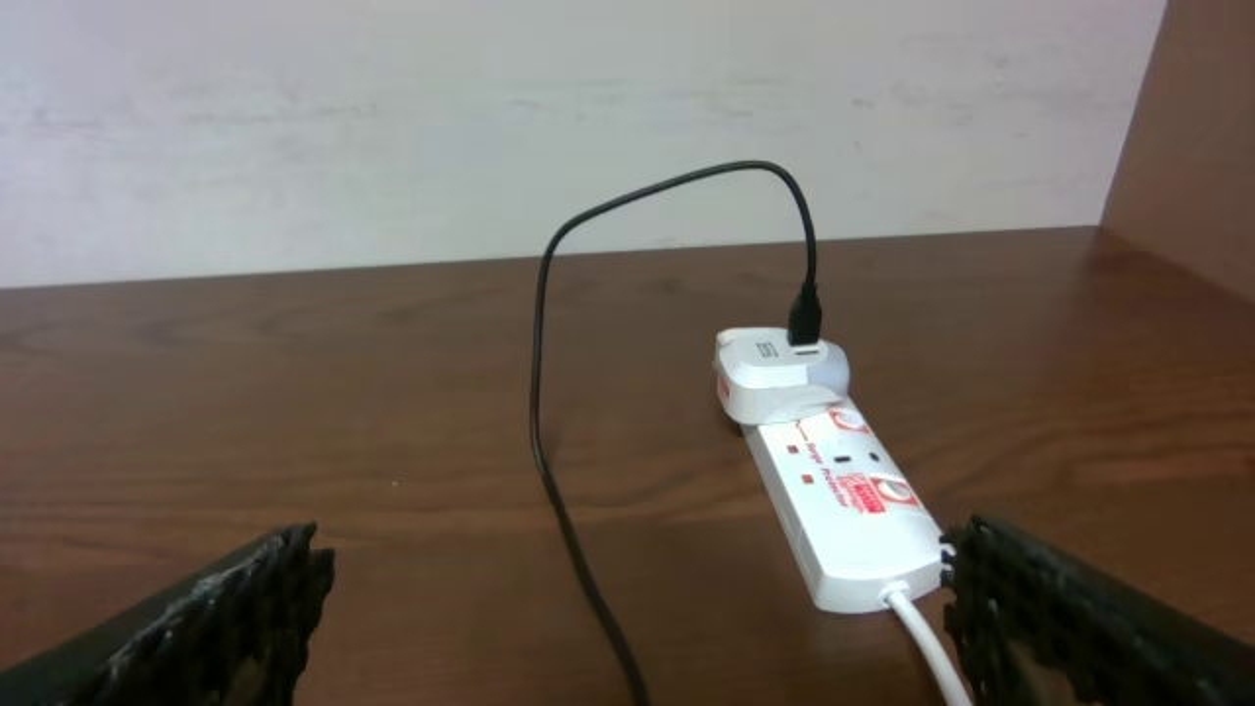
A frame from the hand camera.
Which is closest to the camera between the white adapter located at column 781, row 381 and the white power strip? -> the white power strip
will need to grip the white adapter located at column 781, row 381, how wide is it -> approximately 68 millimetres
